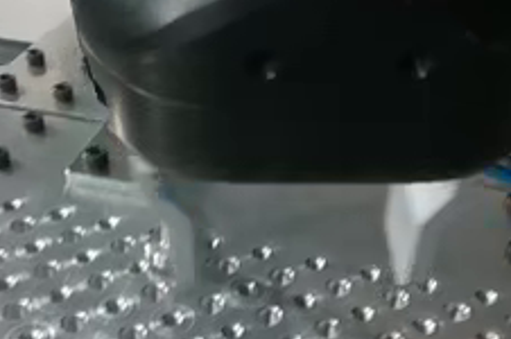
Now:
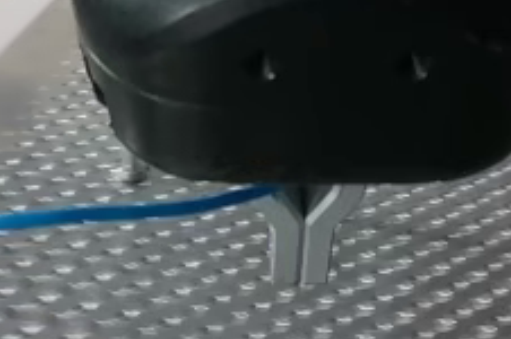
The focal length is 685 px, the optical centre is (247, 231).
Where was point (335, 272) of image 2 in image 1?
hidden
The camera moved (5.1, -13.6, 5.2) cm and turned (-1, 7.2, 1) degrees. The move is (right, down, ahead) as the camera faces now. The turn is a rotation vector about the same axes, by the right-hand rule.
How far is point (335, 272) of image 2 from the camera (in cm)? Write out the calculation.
In image 1: hidden, so can't triangulate
Depth by eye ≈ 36.1 cm
